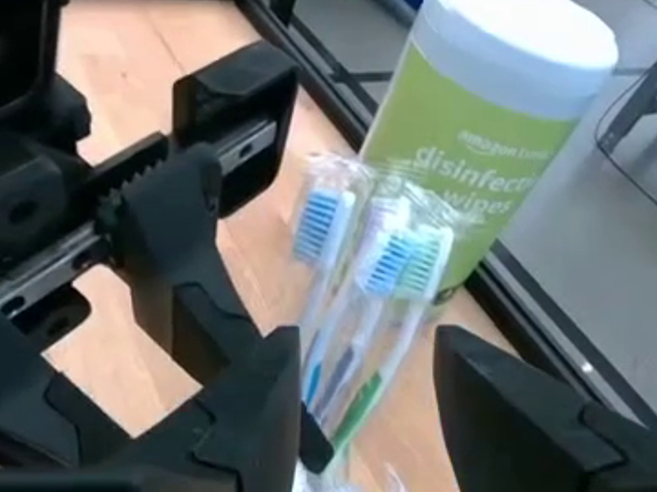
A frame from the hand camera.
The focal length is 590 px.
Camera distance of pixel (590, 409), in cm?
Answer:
~7.3 cm.
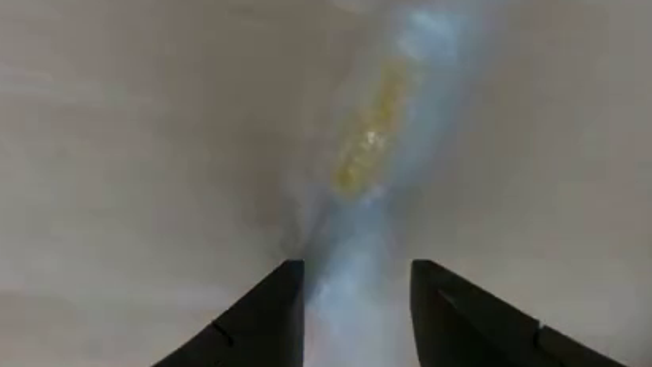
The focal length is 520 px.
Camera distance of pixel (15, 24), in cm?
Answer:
~7.9 cm.
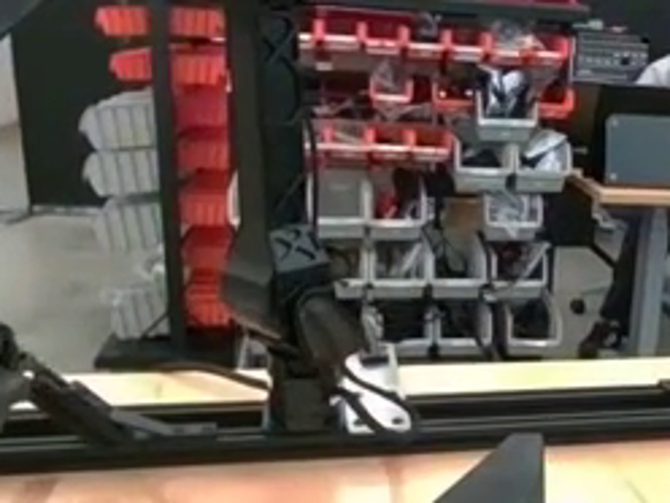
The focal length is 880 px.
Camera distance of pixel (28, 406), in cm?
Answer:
~76.8 cm.
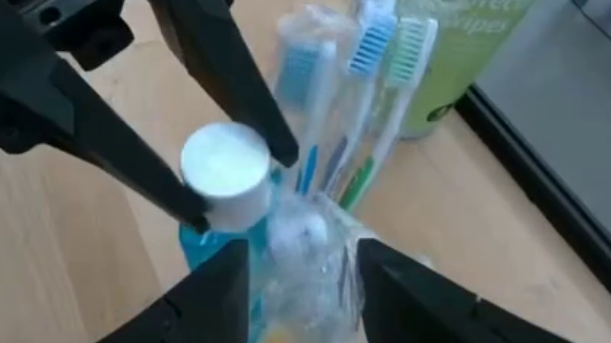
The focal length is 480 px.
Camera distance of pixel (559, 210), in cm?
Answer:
~38.5 cm.
